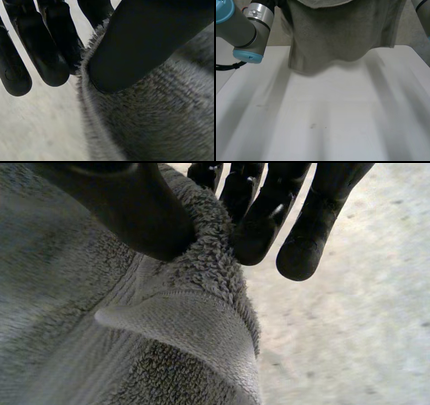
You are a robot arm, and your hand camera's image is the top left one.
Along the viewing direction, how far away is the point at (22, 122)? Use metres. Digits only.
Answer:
0.485
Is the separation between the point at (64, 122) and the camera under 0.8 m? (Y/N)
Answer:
Y
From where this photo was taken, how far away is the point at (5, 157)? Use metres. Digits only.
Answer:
0.450
